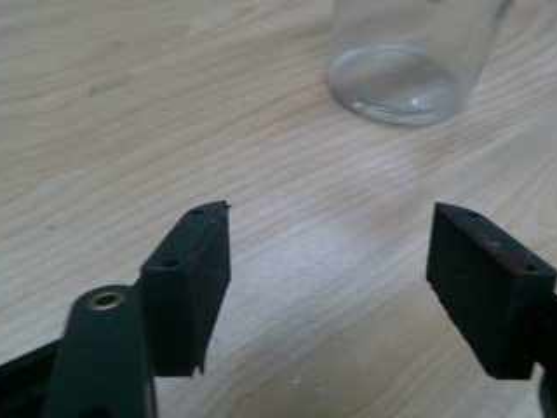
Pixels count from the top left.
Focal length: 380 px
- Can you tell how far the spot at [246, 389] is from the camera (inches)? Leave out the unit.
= 6
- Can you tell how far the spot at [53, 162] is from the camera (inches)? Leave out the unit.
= 8
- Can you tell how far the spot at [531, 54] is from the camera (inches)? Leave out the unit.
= 14
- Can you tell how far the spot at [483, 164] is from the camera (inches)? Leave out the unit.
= 11
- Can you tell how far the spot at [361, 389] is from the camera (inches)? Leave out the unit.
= 7
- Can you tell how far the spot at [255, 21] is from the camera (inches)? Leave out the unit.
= 16
